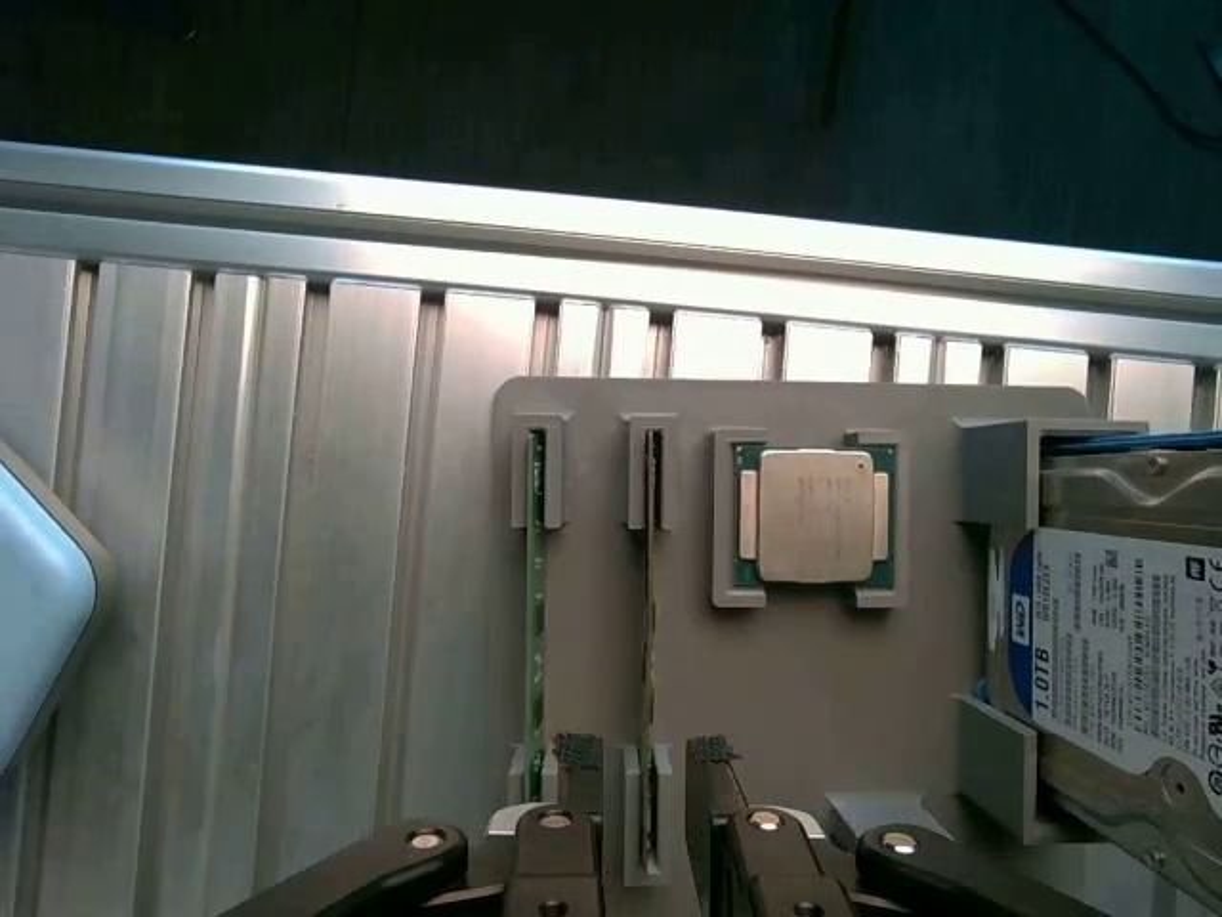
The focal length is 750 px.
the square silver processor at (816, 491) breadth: 3.7 cm
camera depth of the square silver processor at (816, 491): 24.2 cm
